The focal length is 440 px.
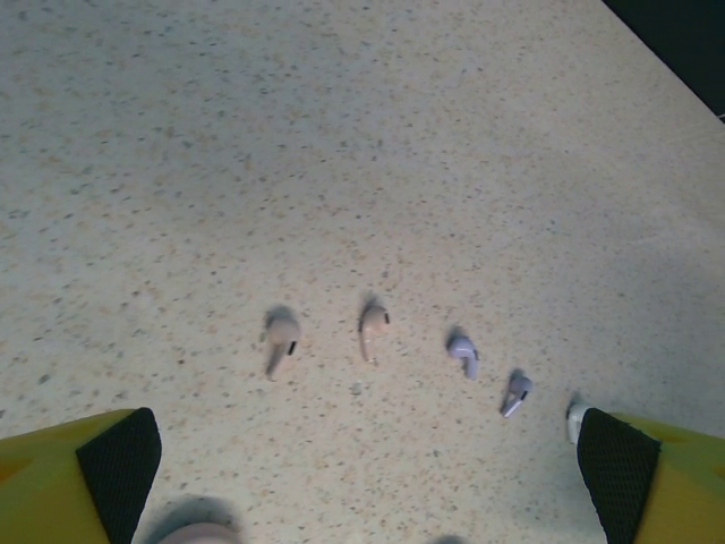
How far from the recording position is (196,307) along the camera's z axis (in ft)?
0.71

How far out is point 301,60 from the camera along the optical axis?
0.856 feet

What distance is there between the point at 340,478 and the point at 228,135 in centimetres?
19.8

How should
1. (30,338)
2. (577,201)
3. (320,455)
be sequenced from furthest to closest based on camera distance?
(577,201)
(320,455)
(30,338)

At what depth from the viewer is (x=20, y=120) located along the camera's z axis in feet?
0.62

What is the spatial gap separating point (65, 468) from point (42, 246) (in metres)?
0.16

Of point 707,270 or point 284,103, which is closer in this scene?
point 284,103

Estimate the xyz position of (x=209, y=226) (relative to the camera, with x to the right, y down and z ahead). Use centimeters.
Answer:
(-7.8, -2.3, 22.4)

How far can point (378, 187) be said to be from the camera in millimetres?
279

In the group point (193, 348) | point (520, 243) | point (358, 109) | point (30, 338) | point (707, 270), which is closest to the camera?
point (30, 338)

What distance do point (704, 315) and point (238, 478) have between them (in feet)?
1.66

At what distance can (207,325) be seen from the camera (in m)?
0.22

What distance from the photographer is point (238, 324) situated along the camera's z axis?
0.23 metres

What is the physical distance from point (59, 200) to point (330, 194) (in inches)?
5.29

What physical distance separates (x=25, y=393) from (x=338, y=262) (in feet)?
0.52

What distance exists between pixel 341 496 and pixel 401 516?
0.146 ft

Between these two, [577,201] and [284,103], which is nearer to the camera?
[284,103]

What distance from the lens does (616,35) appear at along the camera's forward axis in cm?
44.3

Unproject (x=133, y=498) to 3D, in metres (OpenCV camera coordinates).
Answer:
(-0.046, 0.046, 0.088)

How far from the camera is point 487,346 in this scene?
1.019 ft

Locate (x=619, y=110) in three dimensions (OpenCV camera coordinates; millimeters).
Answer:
(253, -159, 431)

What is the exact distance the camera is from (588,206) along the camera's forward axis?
15.26 inches

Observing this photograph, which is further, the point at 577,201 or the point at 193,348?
the point at 577,201
